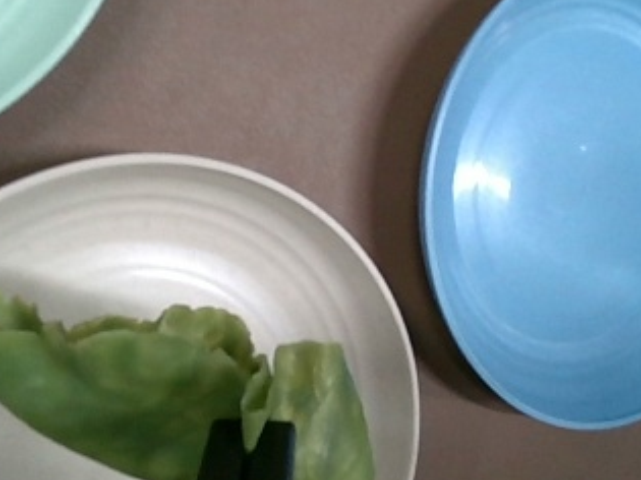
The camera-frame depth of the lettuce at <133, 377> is 15 cm.
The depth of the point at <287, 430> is 16 cm.
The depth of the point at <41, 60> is 21 cm.
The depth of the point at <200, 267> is 26 cm.
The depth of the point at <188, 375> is 15 cm.
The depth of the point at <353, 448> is 15 cm.
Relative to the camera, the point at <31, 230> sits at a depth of 23 cm.
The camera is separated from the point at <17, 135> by 23 cm.
